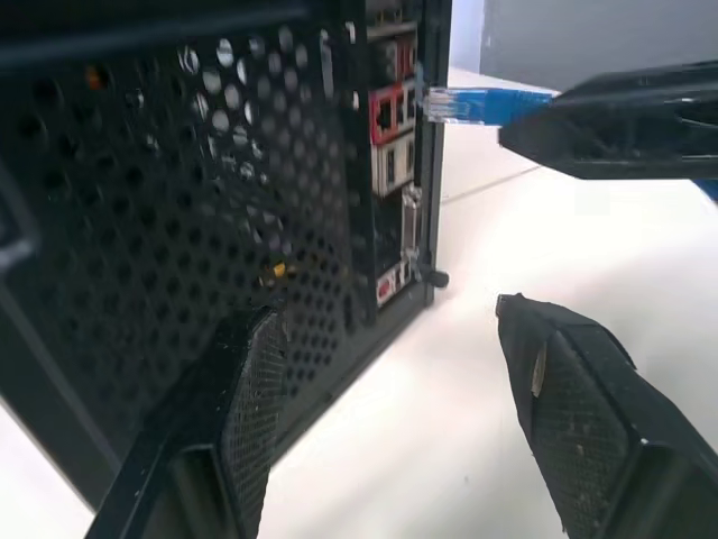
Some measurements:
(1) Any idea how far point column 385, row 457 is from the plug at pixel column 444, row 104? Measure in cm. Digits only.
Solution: 14.2
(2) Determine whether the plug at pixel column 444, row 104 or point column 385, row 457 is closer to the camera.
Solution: plug at pixel column 444, row 104
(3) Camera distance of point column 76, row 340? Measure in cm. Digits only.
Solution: 10.1
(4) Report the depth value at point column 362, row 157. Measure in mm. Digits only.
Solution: 166
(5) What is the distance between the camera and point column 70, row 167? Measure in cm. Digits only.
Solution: 8.9
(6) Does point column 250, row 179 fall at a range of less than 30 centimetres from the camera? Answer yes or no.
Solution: yes
